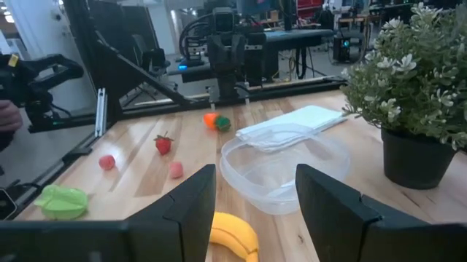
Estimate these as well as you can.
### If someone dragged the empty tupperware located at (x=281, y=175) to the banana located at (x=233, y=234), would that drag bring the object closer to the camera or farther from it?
Closer

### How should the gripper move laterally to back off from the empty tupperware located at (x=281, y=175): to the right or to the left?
Left

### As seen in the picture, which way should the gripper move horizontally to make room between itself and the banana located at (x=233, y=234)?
Right

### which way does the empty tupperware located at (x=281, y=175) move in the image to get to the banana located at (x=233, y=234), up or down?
Down

